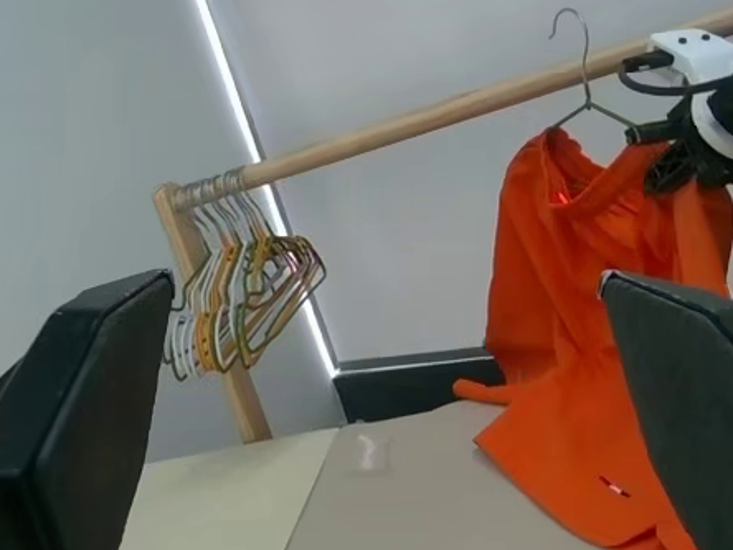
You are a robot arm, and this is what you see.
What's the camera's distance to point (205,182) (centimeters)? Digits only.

74.0

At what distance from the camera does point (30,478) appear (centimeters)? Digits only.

6.1

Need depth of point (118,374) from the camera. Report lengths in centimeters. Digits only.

7.7

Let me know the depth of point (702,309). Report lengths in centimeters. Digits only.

8.4

